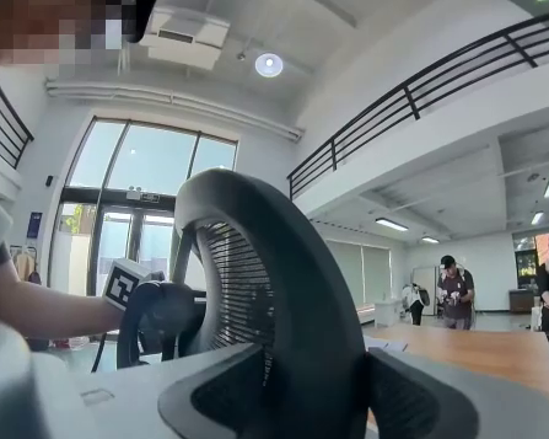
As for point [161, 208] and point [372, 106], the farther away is point [161, 208].
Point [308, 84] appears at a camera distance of 437 centimeters.
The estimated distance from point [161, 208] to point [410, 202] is 491 centimeters.
